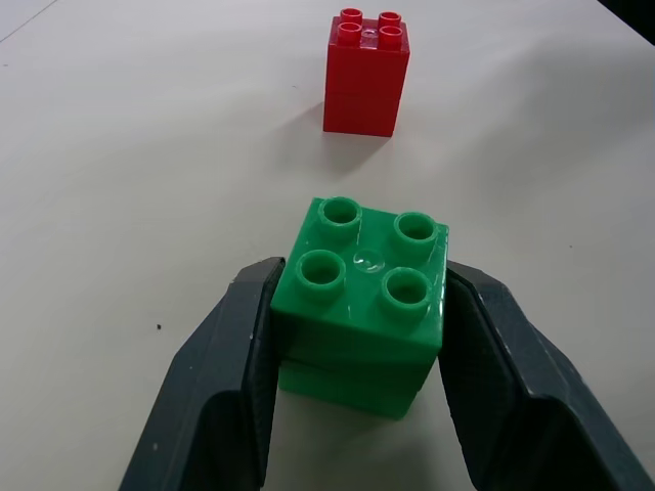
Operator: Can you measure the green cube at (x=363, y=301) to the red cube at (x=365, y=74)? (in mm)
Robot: about 119 mm
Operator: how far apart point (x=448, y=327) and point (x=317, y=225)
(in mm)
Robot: about 36 mm
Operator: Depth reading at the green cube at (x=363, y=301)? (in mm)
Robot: about 77 mm
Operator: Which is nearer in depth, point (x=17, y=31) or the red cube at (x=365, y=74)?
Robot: the red cube at (x=365, y=74)
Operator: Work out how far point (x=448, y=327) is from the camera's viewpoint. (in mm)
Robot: about 86 mm
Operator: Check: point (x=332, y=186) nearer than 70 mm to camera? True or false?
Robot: false
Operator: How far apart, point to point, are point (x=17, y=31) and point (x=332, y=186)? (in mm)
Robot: about 243 mm
